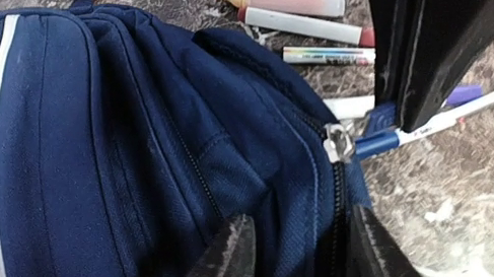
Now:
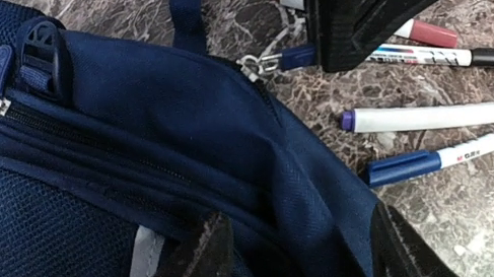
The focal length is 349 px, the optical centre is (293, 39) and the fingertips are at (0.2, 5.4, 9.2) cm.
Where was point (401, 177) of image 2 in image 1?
[364, 152]
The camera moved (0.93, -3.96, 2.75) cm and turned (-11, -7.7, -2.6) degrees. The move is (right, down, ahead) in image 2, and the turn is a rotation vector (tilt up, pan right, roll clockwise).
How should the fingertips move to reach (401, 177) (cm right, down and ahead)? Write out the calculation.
Match in image 1: (364, 152)
Lens distortion: large, but it mostly cancels out here
With the camera's turn undone = (364, 152) rotated by (11, 7.7, 2.6) degrees = (407, 88)
Shift in y = 88 - 177 = -89 px
Pixels from centre = 88 - 39 = 49 px
Depth = (focal length · move down - pixels from centre · move ahead) / shift = (349 · (-3.96) - 49 · 2.75) / (-89) = (-1382.04 - 134.75) / (-89) = -1516.79 / (-89) = 17.0 cm
Right of the camera ≈ 5.8 cm
Down from the camera ≈ 7.3 cm
From the fingertips = (right, down, depth) - fingertips = (5.8, 7.3, 17.0) - (0.2, 5.4, 9.2) = (5.6, 1.9, 7.8) cm
Between the fingers? no
